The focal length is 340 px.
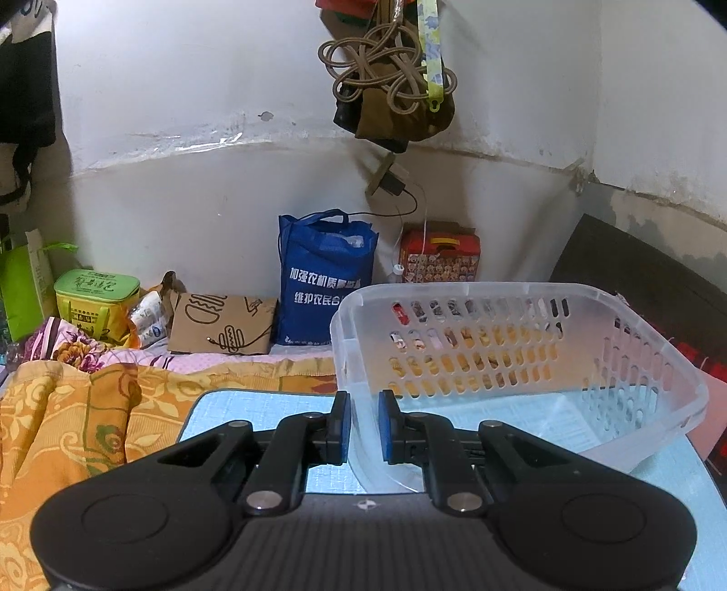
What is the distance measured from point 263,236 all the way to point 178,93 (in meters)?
0.476

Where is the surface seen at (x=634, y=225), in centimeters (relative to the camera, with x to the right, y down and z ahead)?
(91.7, -32.9, 84.0)

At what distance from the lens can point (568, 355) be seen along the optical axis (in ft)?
0.978

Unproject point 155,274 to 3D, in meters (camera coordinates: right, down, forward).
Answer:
(-0.604, -0.141, 0.845)

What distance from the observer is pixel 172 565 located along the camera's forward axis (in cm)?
3.8

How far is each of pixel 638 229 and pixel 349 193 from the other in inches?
37.83

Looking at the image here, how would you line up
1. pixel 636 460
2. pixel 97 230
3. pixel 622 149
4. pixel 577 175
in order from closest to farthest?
pixel 636 460
pixel 97 230
pixel 622 149
pixel 577 175

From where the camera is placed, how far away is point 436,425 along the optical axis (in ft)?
0.316

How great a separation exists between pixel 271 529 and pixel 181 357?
0.813 meters

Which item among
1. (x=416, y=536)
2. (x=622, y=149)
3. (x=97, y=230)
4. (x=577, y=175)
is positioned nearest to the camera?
(x=416, y=536)

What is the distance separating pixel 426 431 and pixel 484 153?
3.381 ft

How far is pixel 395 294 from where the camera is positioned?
0.254 meters

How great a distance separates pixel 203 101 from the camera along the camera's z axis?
651mm

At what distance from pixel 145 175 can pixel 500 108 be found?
3.400 feet

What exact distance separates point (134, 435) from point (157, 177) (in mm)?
639

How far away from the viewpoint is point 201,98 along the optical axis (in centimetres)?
64.5

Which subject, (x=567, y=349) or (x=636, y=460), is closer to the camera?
(x=636, y=460)

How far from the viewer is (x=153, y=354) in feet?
2.392

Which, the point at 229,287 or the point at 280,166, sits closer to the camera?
the point at 280,166

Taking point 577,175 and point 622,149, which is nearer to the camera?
point 622,149

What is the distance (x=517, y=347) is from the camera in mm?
291

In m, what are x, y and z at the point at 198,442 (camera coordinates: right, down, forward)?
(-0.044, 0.032, 0.079)

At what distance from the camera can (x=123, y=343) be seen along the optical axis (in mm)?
774
